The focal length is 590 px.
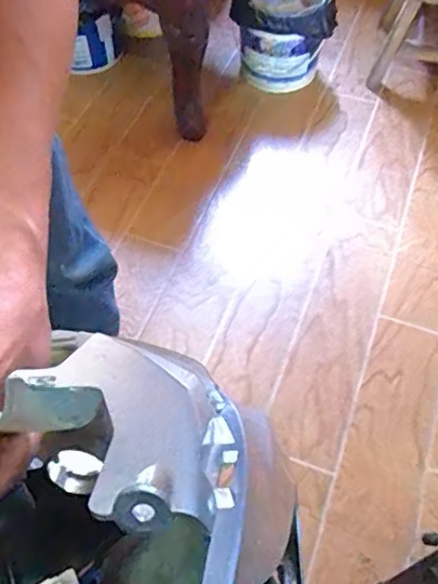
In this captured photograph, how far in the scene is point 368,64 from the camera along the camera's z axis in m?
1.595

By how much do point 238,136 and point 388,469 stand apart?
928 millimetres

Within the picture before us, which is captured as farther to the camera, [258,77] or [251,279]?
[258,77]

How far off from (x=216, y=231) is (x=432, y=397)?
0.595 meters

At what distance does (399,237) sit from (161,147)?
2.190ft

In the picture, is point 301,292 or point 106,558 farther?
point 301,292

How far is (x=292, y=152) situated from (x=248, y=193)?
17.1 cm

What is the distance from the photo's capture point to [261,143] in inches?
59.97

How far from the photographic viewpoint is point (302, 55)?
1.410 meters

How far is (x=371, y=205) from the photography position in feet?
4.562

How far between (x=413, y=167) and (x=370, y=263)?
29.3 centimetres

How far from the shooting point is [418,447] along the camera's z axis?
1.098 m

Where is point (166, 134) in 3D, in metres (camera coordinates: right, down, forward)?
(-0.142, -0.431, 1.583)

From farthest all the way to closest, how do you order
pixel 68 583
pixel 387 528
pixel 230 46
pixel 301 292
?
1. pixel 230 46
2. pixel 301 292
3. pixel 387 528
4. pixel 68 583

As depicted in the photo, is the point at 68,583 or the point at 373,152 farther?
the point at 373,152

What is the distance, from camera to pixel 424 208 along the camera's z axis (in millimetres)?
1362

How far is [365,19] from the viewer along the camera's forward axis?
1.647 m

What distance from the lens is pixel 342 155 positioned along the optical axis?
1.466m

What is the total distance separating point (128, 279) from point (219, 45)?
744 mm

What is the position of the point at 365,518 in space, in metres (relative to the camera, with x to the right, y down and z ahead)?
(0.255, 0.392, 1.035)

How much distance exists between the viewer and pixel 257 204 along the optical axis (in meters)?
1.432

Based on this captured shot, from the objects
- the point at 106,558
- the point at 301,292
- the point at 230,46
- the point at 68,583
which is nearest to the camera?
the point at 68,583

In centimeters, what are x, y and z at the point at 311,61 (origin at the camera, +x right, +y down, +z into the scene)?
(23.8, -59.4, 148.9)
